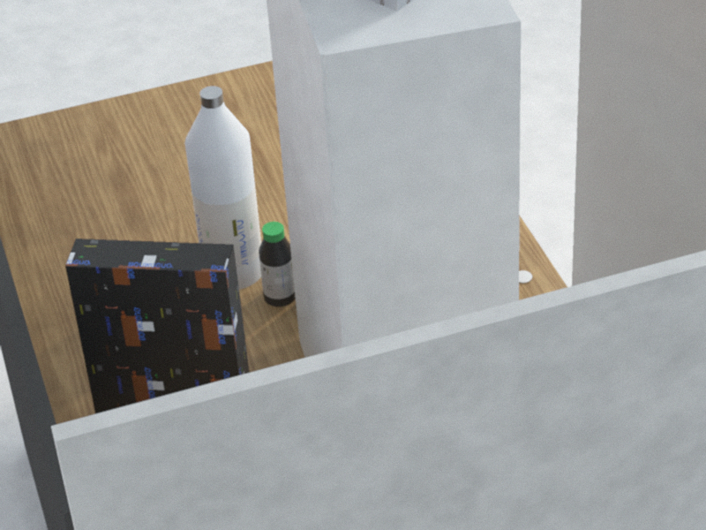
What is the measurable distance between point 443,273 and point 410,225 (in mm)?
84

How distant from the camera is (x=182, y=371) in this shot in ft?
7.400

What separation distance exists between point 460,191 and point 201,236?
685 millimetres

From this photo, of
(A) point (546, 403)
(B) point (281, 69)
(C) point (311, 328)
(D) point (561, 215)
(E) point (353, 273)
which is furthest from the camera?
(D) point (561, 215)

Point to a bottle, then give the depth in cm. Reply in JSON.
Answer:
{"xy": [224, 184], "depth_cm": 244.5}

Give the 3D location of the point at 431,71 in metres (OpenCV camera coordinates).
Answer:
(0.080, -0.194, 1.818)

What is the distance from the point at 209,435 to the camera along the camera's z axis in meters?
1.628

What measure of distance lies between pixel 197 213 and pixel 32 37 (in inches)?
82.07

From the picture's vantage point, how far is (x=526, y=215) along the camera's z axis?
12.513ft

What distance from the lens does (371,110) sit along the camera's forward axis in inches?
72.10

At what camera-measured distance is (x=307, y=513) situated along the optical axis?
5.690 ft

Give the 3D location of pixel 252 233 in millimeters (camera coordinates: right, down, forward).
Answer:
(-140, -44, 2525)

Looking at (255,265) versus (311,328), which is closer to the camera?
(311,328)

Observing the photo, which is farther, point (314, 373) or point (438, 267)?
point (438, 267)

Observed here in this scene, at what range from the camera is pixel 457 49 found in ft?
5.933

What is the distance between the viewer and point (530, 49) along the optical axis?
4292mm

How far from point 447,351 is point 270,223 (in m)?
0.854

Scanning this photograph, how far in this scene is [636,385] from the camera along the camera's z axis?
69.95 inches
